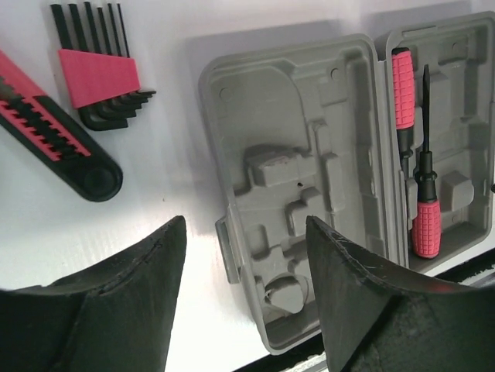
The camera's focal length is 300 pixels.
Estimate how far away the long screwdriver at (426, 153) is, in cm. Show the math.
Actual size: about 16.0 cm
Opposite edges: (426, 64), (426, 257)
Apparent size = 257 - 64 = 193 px
Depth = focal length * actual size / apparent size = 300 * 16.0 / 193 = 24.9 cm
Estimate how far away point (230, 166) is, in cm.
19.0
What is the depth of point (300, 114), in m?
0.20
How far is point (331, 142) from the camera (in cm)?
21.4
